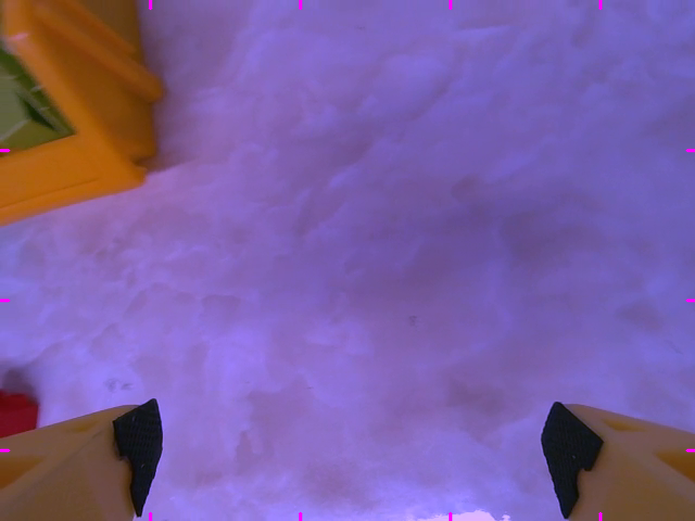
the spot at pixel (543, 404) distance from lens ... 16.0 cm.
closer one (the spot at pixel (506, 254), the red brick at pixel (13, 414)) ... The spot at pixel (506, 254).
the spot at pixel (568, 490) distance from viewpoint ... 8.6 cm.
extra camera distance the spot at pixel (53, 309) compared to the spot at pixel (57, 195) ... 3.2 cm.
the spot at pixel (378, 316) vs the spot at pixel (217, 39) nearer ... The spot at pixel (378, 316).
